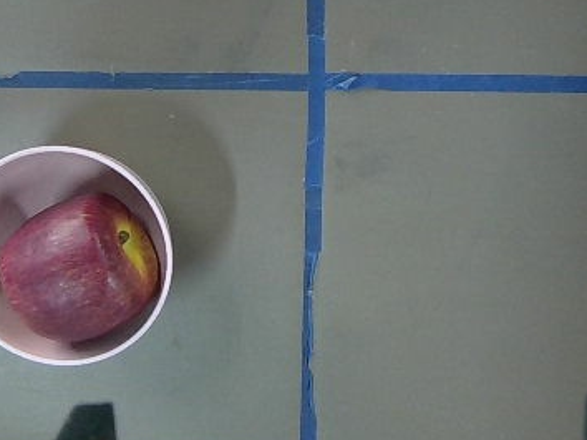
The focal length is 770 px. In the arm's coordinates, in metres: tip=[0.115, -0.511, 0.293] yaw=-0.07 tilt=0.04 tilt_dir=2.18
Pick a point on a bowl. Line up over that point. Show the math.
Bowl: at (29, 180)
Where the gripper would land: (326, 201)
Gap right in the image ≈ -0.171 m
Gap up in the image ≈ 0.018 m
Image right, in the arm's axes = (cos(yaw), sin(yaw)) = (cos(-0.07), sin(-0.07)) = (0.998, -0.070)
Image up, in the arm's axes = (-sin(yaw), cos(yaw)) = (0.070, 0.998)
Move = gap right * image right + gap up * image up = -0.171 * (0.998, -0.070) + 0.018 * (0.070, 0.998) = (-0.169, 0.030) m
New position = tip + move = (0.115, -0.511) + (-0.169, 0.030) = (-0.054, -0.481) m
Length of the move = sqrt((-0.169)^2 + 0.030^2) = 0.172 m
Lined up before the move (within 0.02 m)? 0.172 >= 0.02, so no
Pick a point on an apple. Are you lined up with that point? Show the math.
Apple: at (80, 263)
Where the gripper would land: (326, 201)
Gap right in the image ≈ -0.125 m
Gap up in the image ≈ -0.018 m
Image right, in the arm's axes = (cos(yaw), sin(yaw)) = (cos(-0.07), sin(-0.07)) = (0.998, -0.070)
Image up, in the arm's axes = (-sin(yaw), cos(yaw)) = (0.070, 0.998)
Move = gap right * image right + gap up * image up = -0.125 * (0.998, -0.070) + (-0.018) * (0.070, 0.998) = (-0.126, -0.009) m
New position = tip + move = (0.115, -0.511) + (-0.126, -0.009) = (-0.011, -0.520) m
Length of the move = sqrt((-0.126)^2 + (-0.009)^2) = 0.126 m
Lined up (within 0.02 m)? 0.126 >= 0.02, so no
